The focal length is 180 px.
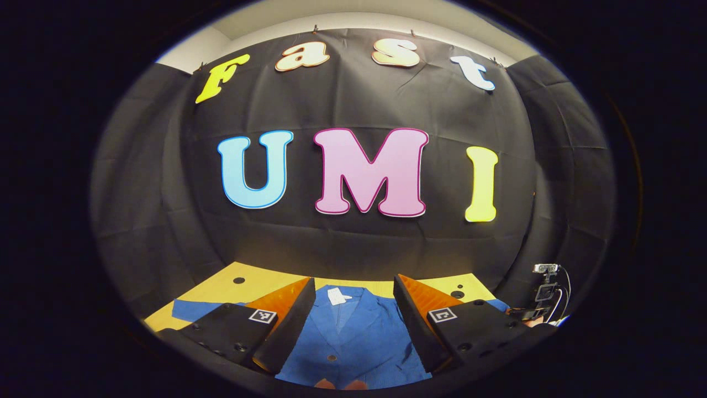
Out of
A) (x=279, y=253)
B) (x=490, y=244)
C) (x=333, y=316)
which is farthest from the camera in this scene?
(x=279, y=253)

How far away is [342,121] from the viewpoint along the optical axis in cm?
51.6

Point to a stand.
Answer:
[545,282]

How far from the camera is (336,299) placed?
1.714 feet

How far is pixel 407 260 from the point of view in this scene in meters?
0.60

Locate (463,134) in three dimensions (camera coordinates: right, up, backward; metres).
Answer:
(0.365, 0.261, -0.470)

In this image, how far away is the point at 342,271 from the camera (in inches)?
25.47

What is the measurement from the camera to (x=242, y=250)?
693mm

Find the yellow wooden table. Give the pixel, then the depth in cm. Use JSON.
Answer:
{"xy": [259, 276], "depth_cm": 61.9}

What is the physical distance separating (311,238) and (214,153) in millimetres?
619

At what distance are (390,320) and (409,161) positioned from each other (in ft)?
1.82

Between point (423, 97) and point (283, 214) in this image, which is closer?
point (423, 97)

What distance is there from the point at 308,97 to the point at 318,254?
662mm

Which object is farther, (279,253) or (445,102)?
(279,253)

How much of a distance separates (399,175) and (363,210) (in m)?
0.17

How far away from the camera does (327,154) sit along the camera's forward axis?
544mm

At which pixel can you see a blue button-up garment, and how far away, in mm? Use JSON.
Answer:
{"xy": [353, 336], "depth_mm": 342}

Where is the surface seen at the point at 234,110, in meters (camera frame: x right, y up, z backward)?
(-0.520, 0.455, -0.528)

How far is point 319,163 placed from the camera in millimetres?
558

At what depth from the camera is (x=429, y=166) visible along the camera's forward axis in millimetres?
513
